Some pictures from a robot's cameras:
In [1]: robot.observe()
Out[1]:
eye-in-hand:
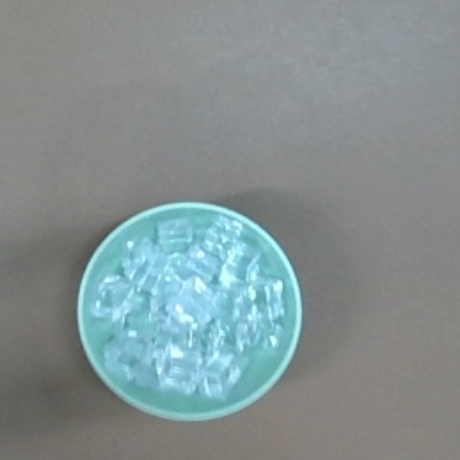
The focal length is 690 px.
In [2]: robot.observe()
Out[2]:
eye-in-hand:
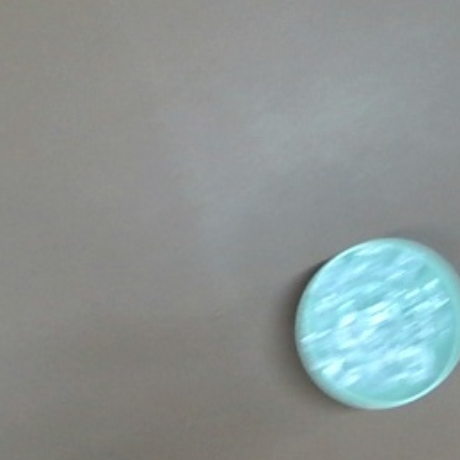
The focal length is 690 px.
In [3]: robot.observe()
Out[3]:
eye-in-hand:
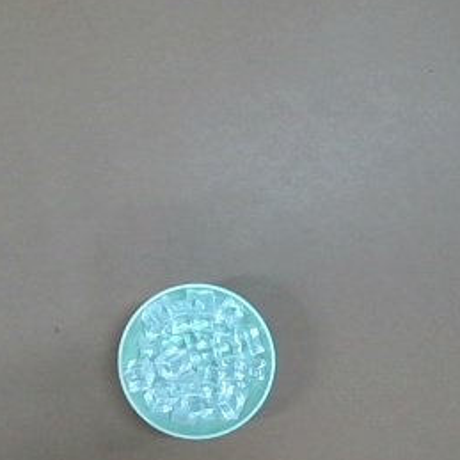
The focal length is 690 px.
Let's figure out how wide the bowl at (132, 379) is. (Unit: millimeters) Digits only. 137
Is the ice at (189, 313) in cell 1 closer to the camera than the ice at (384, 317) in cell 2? yes
